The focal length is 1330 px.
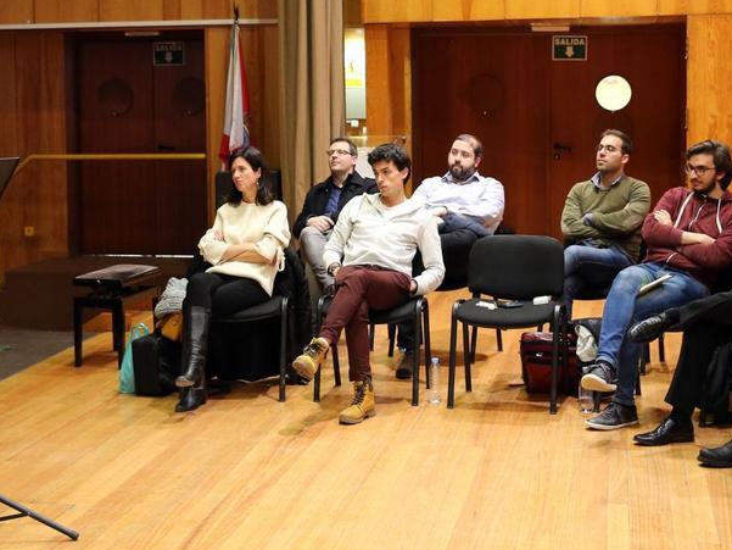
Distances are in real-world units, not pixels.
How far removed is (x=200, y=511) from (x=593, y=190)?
2923 millimetres

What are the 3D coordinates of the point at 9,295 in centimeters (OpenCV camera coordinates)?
(-228, 13, 842)

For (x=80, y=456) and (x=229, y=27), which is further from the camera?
(x=229, y=27)

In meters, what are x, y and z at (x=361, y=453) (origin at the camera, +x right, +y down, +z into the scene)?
(-0.02, 0.71, 5.30)

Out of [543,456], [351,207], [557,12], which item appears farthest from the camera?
[557,12]

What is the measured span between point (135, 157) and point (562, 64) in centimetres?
323

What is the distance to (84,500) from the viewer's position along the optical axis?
185 inches

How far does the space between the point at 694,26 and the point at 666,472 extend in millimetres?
4609

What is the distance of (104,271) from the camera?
7.34 metres

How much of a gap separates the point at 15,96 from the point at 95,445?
4.97 m

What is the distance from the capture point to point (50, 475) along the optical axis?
502 centimetres

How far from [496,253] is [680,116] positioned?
13.4ft

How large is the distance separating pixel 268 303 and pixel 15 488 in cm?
176

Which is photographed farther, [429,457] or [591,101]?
[591,101]

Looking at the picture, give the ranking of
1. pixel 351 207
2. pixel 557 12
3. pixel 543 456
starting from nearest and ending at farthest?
pixel 543 456, pixel 351 207, pixel 557 12

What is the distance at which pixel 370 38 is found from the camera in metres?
9.16

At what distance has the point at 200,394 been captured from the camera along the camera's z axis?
6.13 m

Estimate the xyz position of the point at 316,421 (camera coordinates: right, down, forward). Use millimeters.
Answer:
(-219, 641, 5822)

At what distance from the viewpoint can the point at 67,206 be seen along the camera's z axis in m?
9.85

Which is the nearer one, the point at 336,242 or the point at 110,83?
the point at 336,242

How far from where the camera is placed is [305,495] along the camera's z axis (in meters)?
4.75

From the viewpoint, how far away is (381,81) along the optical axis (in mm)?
9183

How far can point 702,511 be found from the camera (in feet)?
14.8
